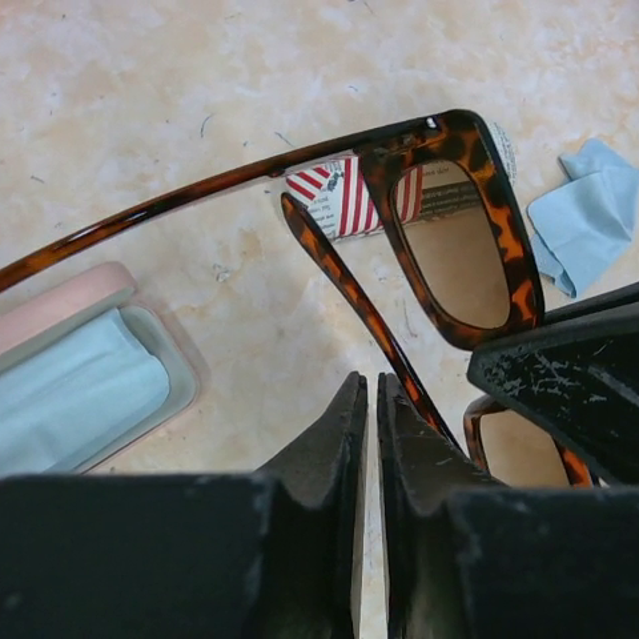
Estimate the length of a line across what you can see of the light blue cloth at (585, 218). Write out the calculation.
Actual size ≈ 7.3 cm
Endpoints: (550, 191), (625, 249)
Size in the image = sqrt((625 - 550)^2 + (249 - 191)^2) = 95 px
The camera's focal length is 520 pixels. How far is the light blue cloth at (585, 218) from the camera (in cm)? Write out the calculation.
Depth = focal length * actual size / size in the image = 520 * 7.3 / 95 = 40.0 cm
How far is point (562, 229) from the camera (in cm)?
38.9
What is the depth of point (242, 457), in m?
0.303
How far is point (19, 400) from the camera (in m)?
0.265
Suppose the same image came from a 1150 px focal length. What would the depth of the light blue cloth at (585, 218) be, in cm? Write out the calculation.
Depth = focal length * actual size / size in the image = 1150 * 7.3 / 95 = 88.4 cm
